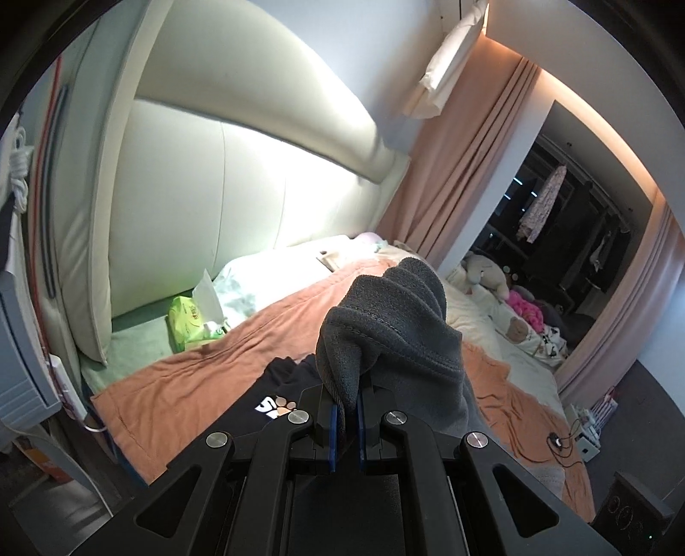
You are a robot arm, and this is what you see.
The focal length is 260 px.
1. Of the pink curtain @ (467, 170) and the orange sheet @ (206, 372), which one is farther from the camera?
That would be the pink curtain.
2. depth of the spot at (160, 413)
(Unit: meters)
I'd estimate 0.292 meters.
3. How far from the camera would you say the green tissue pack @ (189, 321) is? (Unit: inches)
That's 16.2 inches.
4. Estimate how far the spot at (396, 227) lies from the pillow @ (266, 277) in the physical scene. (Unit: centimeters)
125.7 centimeters
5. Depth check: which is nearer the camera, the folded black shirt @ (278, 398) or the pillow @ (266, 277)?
Looks like the folded black shirt.
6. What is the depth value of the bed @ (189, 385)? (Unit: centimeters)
36.4 centimeters.
